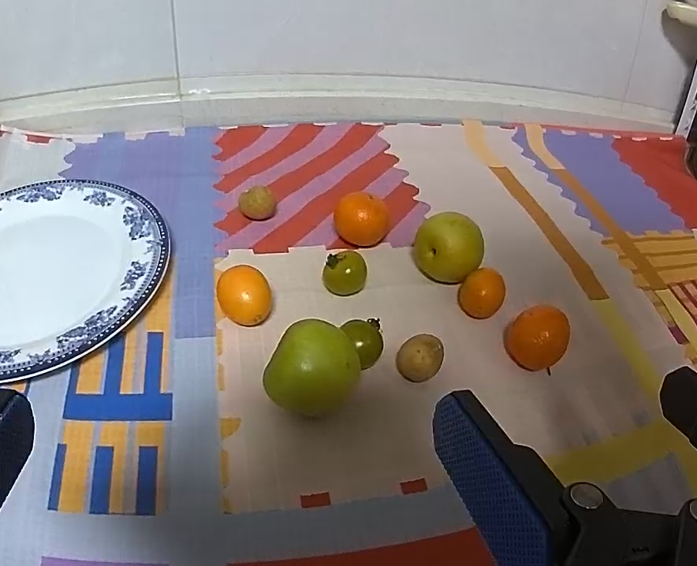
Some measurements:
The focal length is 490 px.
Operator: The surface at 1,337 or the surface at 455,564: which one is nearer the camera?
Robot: surface at 455,564
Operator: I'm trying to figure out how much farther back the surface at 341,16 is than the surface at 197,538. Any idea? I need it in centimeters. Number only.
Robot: 24.0
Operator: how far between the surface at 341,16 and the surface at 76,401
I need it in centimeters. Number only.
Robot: 42.0
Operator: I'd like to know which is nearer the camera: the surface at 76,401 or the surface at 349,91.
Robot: surface at 76,401
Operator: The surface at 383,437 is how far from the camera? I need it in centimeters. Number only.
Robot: 25.3
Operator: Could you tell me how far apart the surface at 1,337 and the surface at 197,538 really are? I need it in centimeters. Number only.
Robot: 18.4
